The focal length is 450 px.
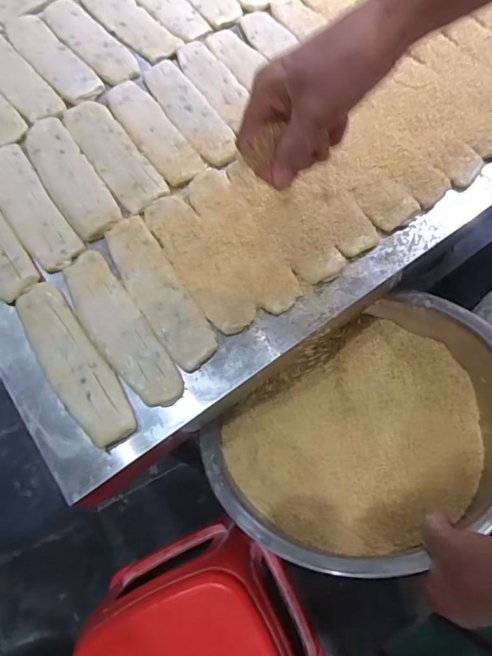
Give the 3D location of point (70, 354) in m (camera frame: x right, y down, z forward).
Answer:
(-0.173, 0.026, 0.441)

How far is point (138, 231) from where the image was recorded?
49.3cm

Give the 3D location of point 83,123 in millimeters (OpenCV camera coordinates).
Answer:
(-201, -253, 555)

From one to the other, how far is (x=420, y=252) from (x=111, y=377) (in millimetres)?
352

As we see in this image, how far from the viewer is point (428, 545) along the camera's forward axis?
0.361 metres

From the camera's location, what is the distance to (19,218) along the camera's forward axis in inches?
19.93

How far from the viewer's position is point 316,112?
31.2 cm

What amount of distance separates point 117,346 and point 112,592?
0.763 meters

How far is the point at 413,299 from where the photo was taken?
1.769 ft

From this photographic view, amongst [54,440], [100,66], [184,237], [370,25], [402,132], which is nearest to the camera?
[370,25]

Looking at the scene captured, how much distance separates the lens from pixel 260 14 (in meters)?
0.626

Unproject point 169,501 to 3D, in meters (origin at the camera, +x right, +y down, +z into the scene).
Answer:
(-0.202, 0.458, 1.181)

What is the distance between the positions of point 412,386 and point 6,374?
44.7 cm

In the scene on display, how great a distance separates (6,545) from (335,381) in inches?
39.61

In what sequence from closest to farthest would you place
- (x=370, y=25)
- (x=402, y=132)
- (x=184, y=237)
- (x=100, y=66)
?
1. (x=370, y=25)
2. (x=184, y=237)
3. (x=402, y=132)
4. (x=100, y=66)

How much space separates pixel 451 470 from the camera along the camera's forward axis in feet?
1.519

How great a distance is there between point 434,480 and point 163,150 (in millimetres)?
474

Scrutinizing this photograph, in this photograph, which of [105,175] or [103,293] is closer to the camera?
[103,293]

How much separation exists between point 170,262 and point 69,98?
286 mm

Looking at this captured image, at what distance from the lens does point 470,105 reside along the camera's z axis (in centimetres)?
55.4

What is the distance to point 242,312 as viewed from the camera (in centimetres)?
45.8

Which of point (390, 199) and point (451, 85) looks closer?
point (390, 199)

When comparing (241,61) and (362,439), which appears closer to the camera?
(362,439)
